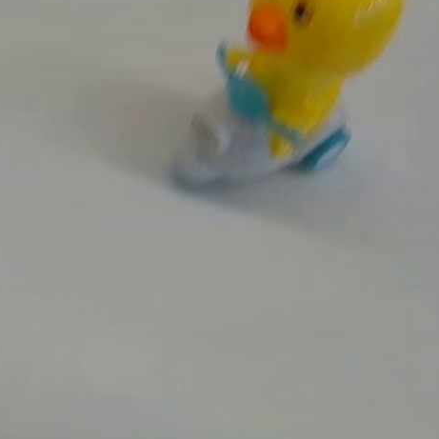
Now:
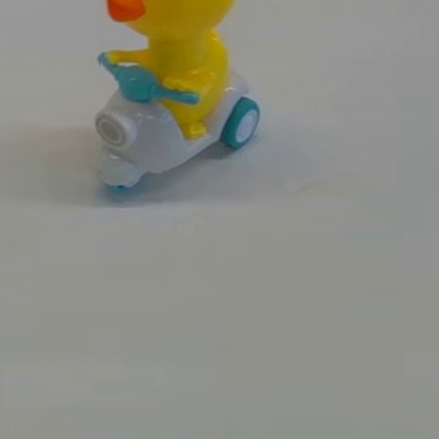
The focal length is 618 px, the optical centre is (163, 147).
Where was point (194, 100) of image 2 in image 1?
[295, 137]
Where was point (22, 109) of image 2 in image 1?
[119, 43]
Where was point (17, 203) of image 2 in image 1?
[92, 155]
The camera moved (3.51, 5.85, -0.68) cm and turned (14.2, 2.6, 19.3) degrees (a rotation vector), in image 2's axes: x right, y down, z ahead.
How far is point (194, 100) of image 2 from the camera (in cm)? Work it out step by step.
Same point in image 1: (295, 137)
Lens distortion: small
With the camera's turn undone = (295, 137) rotated by (-14.2, -2.6, -19.3) degrees = (283, 250)
Disparity in y = 250 - 100 = 150 px
Pixels from centre = 250 - 147 = 103 px
Depth = (focal length · move down - pixels from centre · move ahead) / disparity = (618 · 5.85 - 103 · (-0.68)) / 150 = (3615.3 - (-70.04)) / 150 = 3685.34 / 150 = 24.6 cm
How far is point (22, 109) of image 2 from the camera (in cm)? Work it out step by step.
Same point in image 1: (119, 43)
Lens distortion: small
With the camera's turn undone = (119, 43) rotated by (-14.2, -2.6, -19.3) degrees = (85, 219)
Disparity in y = 219 - 109 = 110 px
Pixels from centre = 219 - 147 = 72 px
Depth = (focal length · move down - pixels from centre · move ahead) / disparity = (618 · 5.85 - 72 · (-0.68)) / 110 = (3615.3 - (-48.96)) / 110 = 3664.26 / 110 = 33.3 cm
